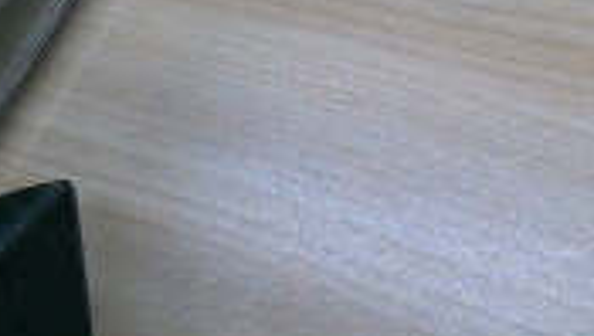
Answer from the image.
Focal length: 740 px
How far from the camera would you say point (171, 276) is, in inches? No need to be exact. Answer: 4 in.
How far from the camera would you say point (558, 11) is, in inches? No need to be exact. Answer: 5 in.
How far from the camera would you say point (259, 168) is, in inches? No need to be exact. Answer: 4 in.
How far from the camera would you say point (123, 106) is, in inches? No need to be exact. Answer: 5 in.
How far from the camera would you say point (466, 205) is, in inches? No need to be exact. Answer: 4 in.
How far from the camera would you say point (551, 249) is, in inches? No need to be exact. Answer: 4 in.
